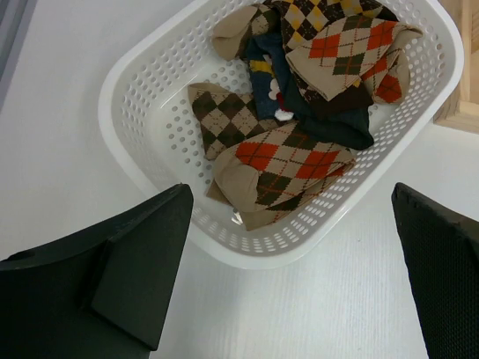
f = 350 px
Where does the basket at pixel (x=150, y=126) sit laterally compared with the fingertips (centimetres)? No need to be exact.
15 to the left
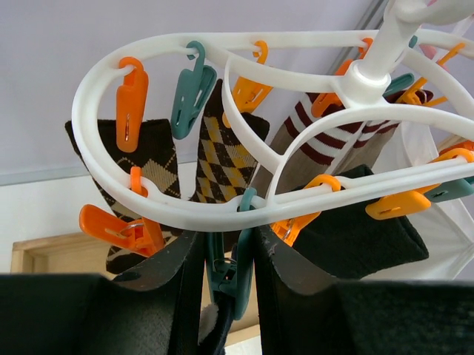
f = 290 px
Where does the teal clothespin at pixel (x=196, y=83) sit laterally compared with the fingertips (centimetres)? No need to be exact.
2 to the left
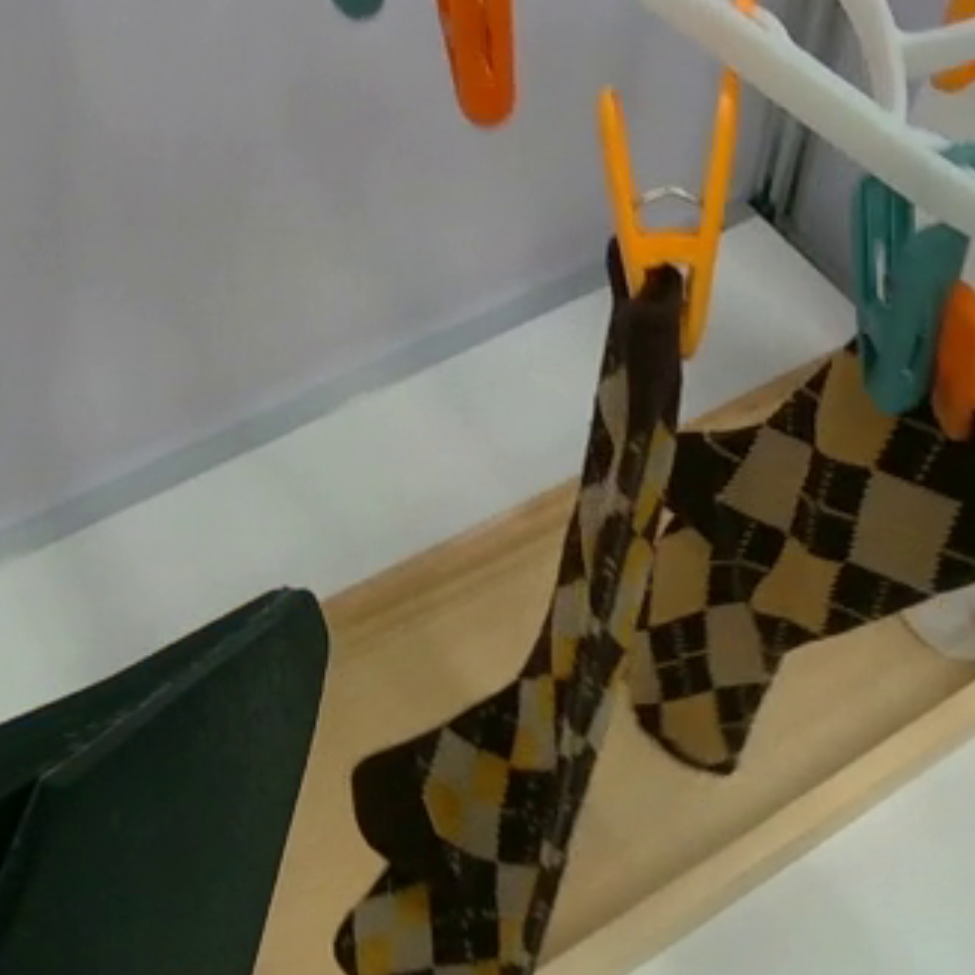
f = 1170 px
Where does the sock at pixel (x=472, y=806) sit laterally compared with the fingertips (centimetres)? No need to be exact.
5 to the left
